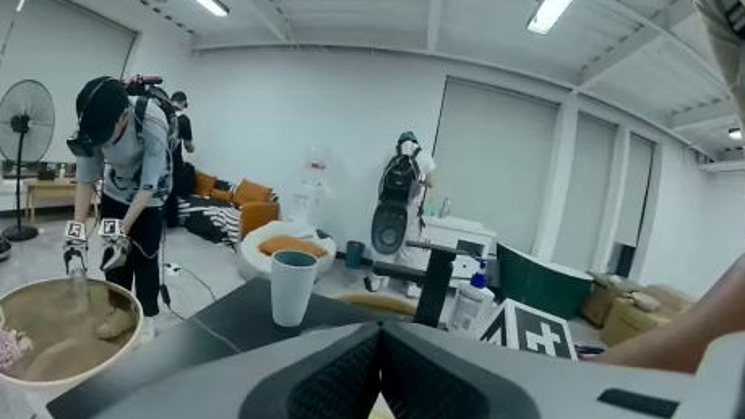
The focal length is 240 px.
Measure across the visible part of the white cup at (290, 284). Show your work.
True size ≈ 13.5 cm
Edge pixels: (282, 326), (297, 252)
Size in pixels = sqrt((297 - 282)^2 + (326 - 252)^2) = 76 px
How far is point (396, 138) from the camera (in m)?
2.944
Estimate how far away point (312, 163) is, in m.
2.755
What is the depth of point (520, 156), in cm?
284.9
